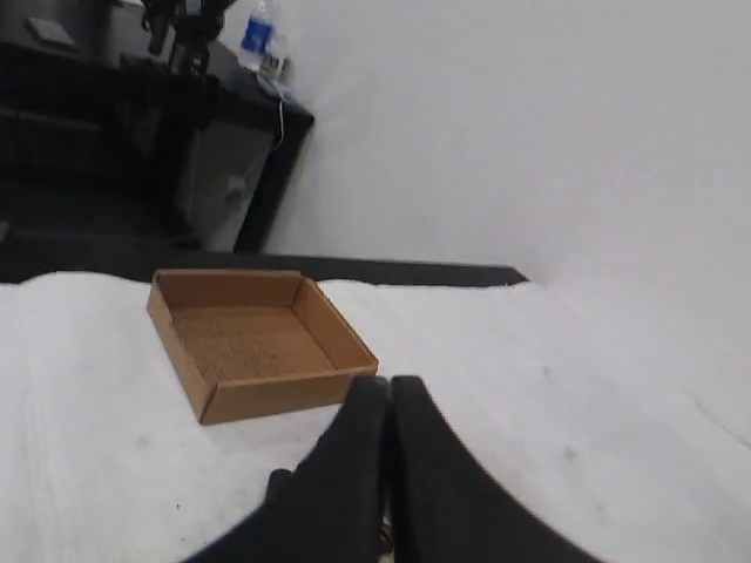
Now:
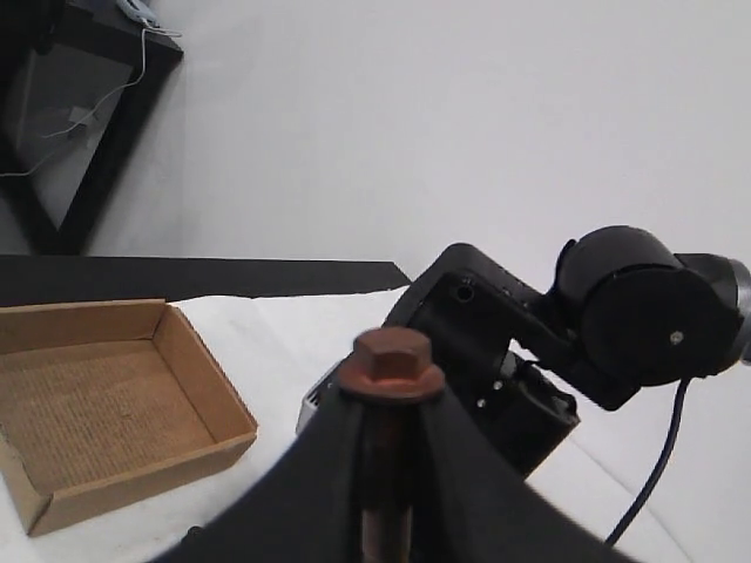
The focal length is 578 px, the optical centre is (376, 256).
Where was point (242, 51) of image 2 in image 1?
[361, 101]
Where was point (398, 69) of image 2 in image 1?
[499, 86]
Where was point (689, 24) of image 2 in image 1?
out of view
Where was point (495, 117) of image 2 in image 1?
[596, 109]
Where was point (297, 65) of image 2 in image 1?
[409, 102]
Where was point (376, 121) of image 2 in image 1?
[483, 137]
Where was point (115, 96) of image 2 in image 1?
[262, 161]
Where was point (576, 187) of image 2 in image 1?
[688, 159]
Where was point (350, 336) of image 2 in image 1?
[465, 317]
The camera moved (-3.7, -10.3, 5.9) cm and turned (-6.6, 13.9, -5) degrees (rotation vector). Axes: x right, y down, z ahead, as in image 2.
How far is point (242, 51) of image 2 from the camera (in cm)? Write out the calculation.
In image 1: (361, 101)
Lens distortion: small
Corrected for the turn = (361, 101) rotated by (6.6, -13.9, 5) degrees = (231, 13)
Shift in y = 13 − 51 = -38 px
Pixels from centre = 13 − 256 = -243 px
Depth = (focal length × move down − pixels from centre × move ahead) / shift = (578 × (-10.3) − (-243) × 5.9) / (-38) = (-5953.4 − (-1433.7)) / (-38) = -4519.7 / (-38) = 118.9 cm
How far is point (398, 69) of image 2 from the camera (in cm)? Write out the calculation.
In image 1: (499, 86)
Lens distortion: small
Corrected for the turn = (499, 86) rotated by (6.6, -13.9, 5) degrees = (376, 22)
Shift in y = 22 − 69 = -47 px
Pixels from centre = 22 − 256 = -234 px
Depth = (focal length × move down − pixels from centre × move ahead) / shift = (578 × (-10.3) − (-234) × 5.9) / (-47) = (-5953.4 − (-1380.6)) / (-47) = -4572.8 / (-47) = 97.3 cm
